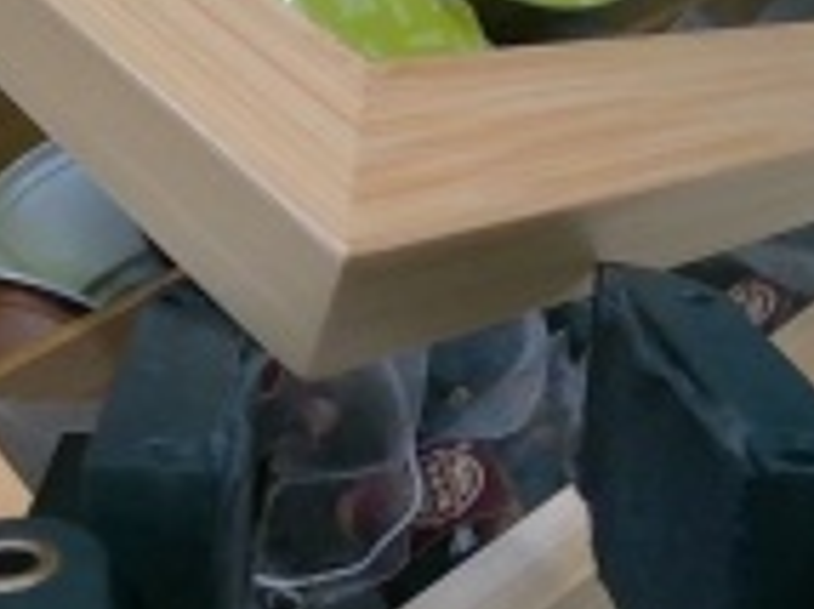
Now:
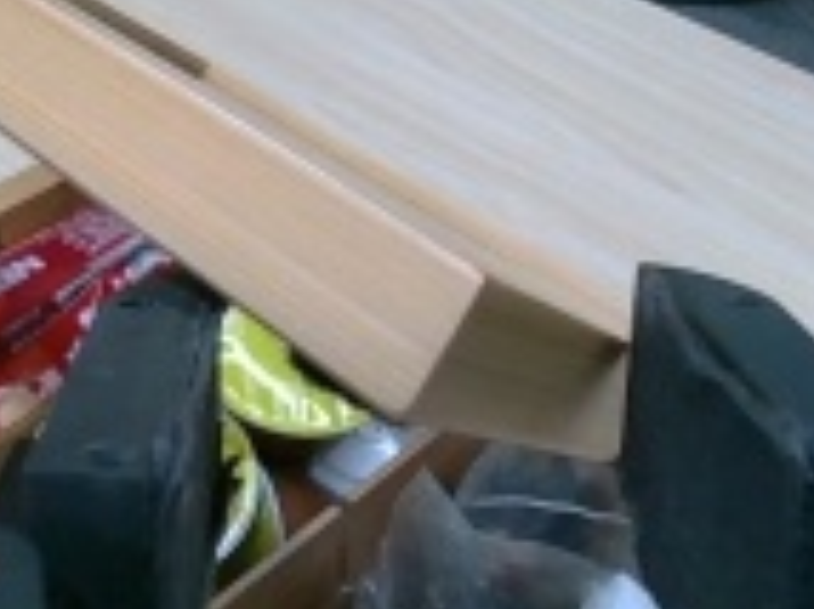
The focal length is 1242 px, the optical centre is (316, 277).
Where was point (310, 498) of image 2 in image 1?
hidden
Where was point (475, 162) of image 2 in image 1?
out of view
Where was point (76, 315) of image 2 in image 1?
out of view
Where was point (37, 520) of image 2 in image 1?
on the gripper
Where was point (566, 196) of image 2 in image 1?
out of view
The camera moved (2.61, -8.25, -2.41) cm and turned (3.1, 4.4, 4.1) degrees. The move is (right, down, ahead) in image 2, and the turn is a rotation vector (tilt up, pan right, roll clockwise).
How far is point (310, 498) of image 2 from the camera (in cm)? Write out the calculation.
Same point in image 1: hidden, so can't triangulate
Estimated depth ≈ 31.2 cm
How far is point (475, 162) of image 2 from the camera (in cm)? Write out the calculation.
Same point in image 1: out of view, so can't triangulate
Estimated depth ≈ 49.1 cm
